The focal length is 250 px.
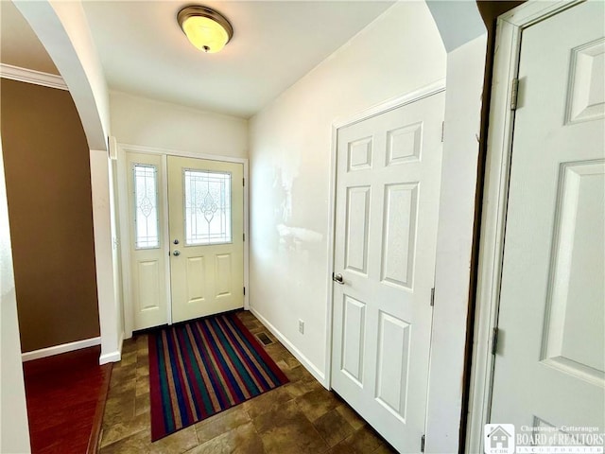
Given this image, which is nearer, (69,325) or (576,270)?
(576,270)

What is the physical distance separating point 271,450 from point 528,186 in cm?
179

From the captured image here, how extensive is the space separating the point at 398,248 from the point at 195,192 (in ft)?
7.84

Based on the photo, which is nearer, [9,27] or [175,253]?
[9,27]

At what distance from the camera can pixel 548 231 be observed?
0.75 metres

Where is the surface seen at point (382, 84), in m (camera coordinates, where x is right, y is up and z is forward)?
(0.45, 0.80, 1.39)

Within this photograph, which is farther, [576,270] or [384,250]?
[384,250]

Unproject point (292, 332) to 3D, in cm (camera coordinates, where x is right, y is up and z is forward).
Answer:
(-9, -100, 237)

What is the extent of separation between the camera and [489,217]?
0.86 m

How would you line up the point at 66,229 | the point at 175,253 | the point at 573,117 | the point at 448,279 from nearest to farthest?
the point at 573,117, the point at 448,279, the point at 66,229, the point at 175,253

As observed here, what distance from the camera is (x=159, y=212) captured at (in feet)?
8.86

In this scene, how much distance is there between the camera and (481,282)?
88 centimetres

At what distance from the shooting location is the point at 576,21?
695 mm

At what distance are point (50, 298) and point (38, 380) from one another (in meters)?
0.67

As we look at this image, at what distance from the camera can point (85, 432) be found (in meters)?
1.51

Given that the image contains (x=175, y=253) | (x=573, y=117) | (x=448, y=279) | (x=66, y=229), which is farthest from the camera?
(x=175, y=253)

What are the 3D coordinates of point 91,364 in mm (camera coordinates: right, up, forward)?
(-1823, -1187, 2150)

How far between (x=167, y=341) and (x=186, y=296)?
1.70ft

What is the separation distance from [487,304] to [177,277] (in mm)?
2884

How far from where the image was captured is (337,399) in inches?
71.5

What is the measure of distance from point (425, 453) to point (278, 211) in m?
2.01

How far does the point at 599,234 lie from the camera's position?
669mm

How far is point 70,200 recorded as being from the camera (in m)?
2.27
